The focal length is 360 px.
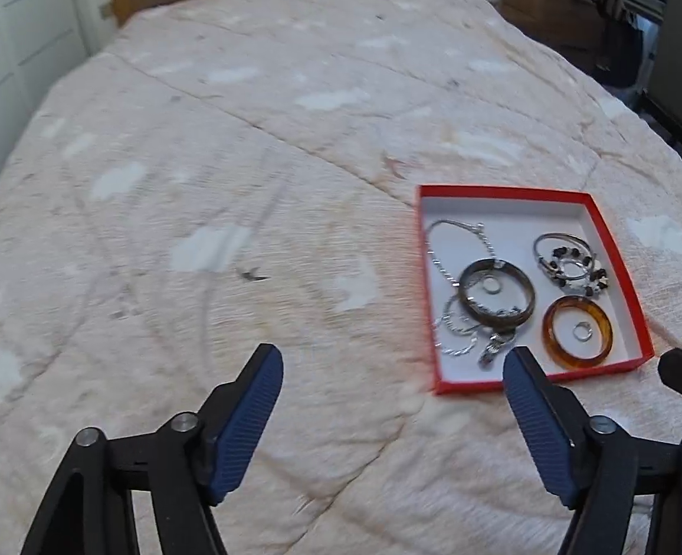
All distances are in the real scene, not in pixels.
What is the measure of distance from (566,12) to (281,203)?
1728mm

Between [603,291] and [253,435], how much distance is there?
352mm

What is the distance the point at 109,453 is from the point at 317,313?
249 mm

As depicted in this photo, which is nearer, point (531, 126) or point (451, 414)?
point (451, 414)

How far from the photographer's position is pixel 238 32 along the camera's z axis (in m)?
0.835

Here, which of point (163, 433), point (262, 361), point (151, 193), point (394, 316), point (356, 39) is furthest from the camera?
point (356, 39)

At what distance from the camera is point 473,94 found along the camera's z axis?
536 mm

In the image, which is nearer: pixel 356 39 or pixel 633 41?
pixel 356 39

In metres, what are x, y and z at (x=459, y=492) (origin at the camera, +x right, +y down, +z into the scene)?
(0.078, 0.155, 0.217)

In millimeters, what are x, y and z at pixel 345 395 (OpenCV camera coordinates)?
(2, 93, 277)

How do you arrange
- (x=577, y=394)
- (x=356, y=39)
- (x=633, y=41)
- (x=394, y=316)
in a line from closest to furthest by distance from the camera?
(x=577, y=394) → (x=394, y=316) → (x=356, y=39) → (x=633, y=41)

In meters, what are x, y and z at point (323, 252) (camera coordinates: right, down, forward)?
(-0.017, -0.024, 0.351)

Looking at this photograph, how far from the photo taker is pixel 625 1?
801 millimetres

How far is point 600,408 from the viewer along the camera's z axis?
0.736ft

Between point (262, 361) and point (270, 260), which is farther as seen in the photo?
point (270, 260)

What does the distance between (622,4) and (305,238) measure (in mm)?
1663

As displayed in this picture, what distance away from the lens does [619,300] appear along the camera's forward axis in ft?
0.915

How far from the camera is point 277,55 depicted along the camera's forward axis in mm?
698

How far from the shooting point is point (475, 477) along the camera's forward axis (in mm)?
220

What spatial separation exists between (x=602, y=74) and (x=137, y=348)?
1897 millimetres

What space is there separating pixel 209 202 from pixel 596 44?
193.3 centimetres

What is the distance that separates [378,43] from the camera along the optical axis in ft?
2.307

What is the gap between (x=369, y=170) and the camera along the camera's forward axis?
0.415 m
